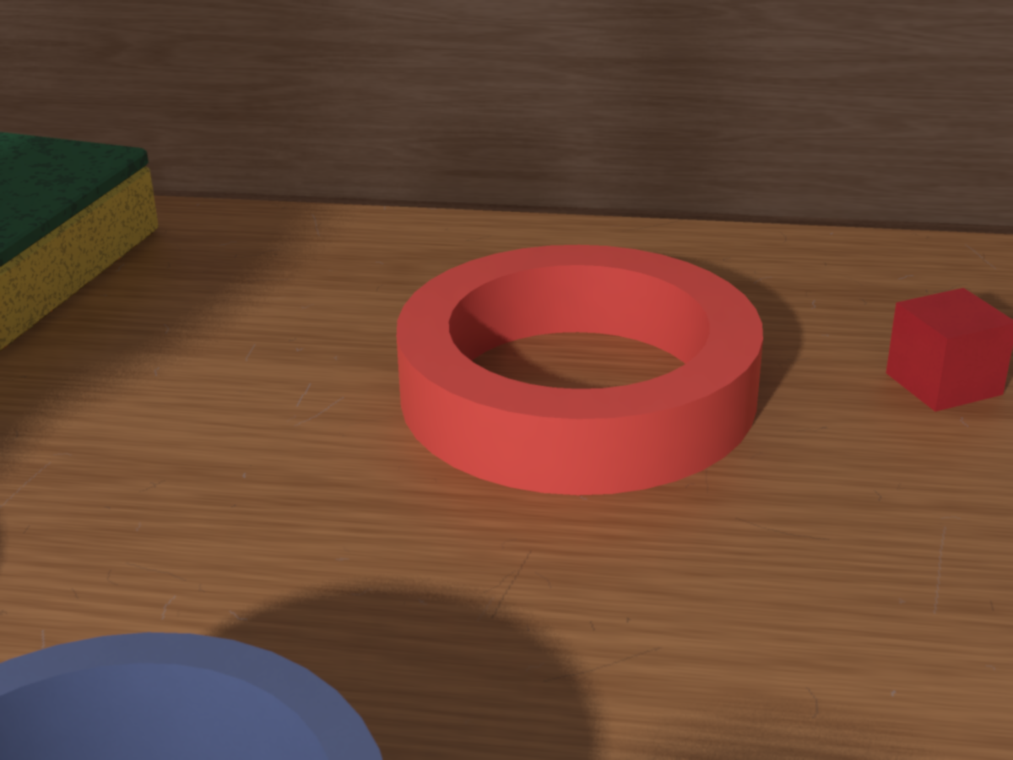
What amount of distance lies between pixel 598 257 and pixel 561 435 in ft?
0.318

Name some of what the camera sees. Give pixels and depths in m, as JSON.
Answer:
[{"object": "block", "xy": [950, 349], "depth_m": 0.396}]

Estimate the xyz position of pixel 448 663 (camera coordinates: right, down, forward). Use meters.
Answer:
(-0.013, 0.064, 0.317)

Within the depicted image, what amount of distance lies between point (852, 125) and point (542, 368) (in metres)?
2.374

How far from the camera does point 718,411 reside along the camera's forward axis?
1.235ft

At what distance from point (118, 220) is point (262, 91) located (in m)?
2.382

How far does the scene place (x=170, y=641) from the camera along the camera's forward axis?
0.819 feet

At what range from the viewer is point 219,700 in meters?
0.246

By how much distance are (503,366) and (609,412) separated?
7.6cm

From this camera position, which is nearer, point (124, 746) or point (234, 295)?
point (124, 746)

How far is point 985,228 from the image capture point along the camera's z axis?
2712 millimetres

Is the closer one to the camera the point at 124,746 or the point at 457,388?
the point at 124,746

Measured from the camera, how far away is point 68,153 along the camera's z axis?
50.5 cm

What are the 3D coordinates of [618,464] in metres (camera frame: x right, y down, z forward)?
(0.030, 0.022, 0.369)

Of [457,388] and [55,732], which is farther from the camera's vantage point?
[457,388]

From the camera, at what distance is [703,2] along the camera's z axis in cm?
258.3

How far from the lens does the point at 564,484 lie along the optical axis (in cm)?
37.2

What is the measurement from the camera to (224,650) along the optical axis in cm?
24.7
